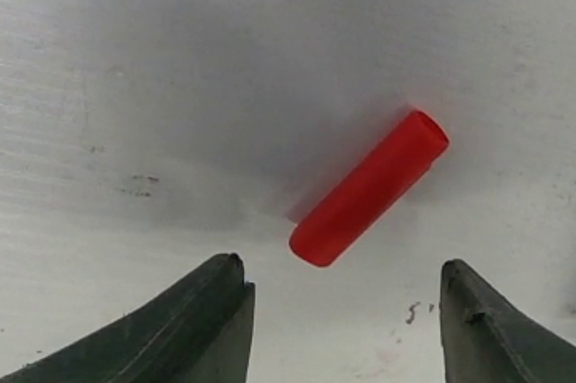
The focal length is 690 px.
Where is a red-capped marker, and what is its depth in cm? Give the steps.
Position in the image: (409, 150)
Edges: (301, 258), (436, 123)
Size in pixels = sqrt((436 - 301)^2 + (258 - 123)^2) = 191 px
Real size: about 4.4 cm
Distance = focal length * real size / size in pixels = 690 * 4.4 / 191 = 15.9 cm
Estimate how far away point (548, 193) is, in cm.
17.3
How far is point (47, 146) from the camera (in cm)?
13.9
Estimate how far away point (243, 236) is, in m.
0.164
